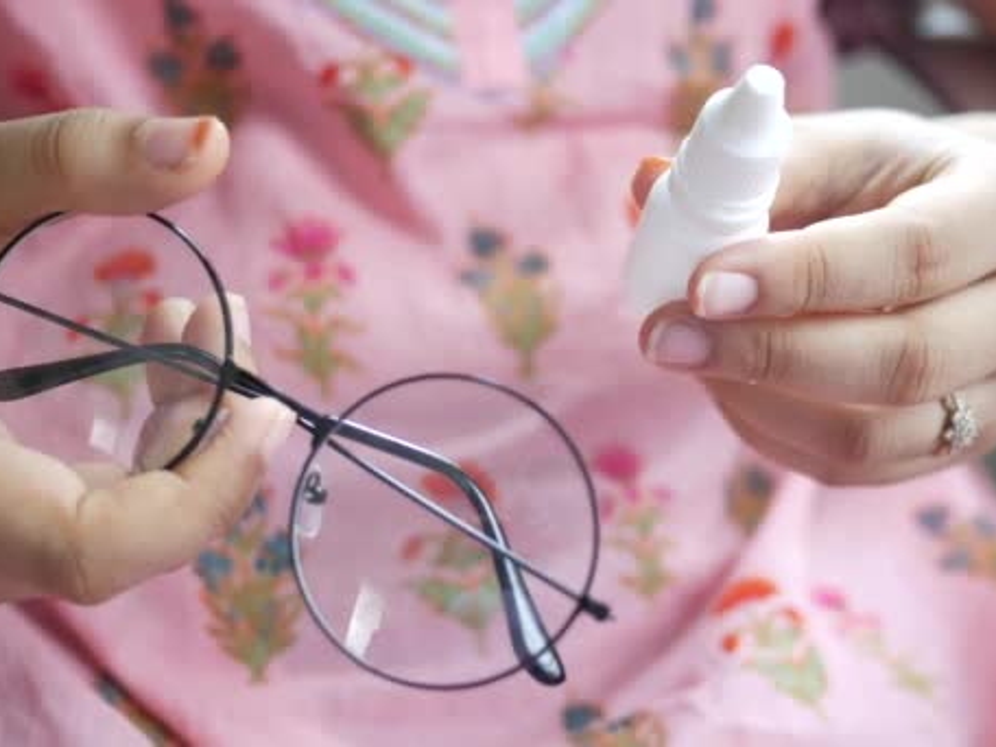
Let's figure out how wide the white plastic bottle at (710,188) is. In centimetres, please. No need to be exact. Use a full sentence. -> The white plastic bottle at (710,188) has a width of 2 cm.
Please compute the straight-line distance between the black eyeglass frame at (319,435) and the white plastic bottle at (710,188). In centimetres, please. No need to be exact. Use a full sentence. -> The white plastic bottle at (710,188) lies at a distance from the black eyeglass frame at (319,435) of about 9 cm.
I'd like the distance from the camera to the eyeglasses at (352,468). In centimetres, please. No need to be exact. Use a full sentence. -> The picture puts the eyeglasses at (352,468) at a depth of 40 cm.
